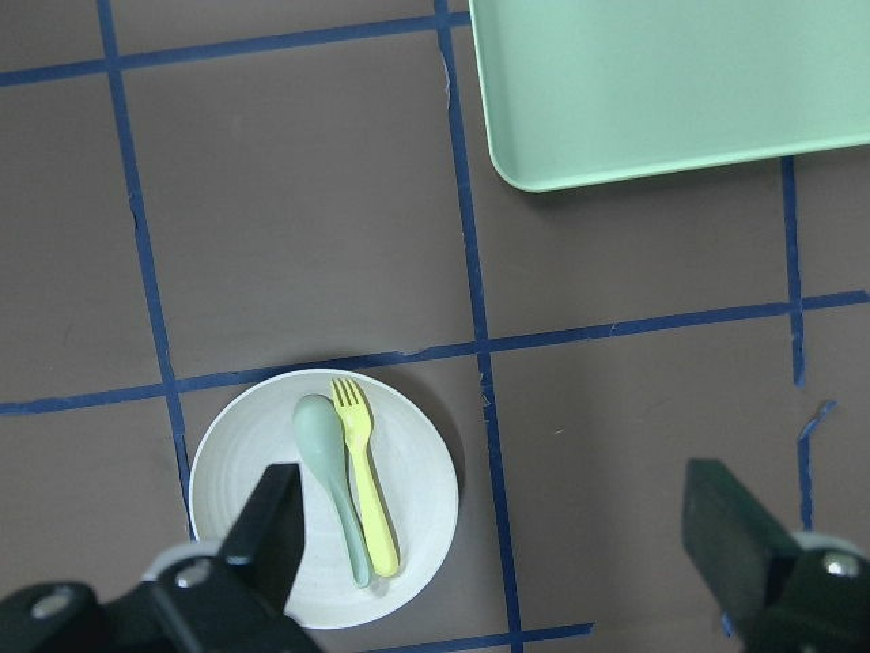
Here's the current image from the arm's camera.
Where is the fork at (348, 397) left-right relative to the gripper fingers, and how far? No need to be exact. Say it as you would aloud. Left nine centimetres.
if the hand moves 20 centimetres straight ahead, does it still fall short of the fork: Yes.
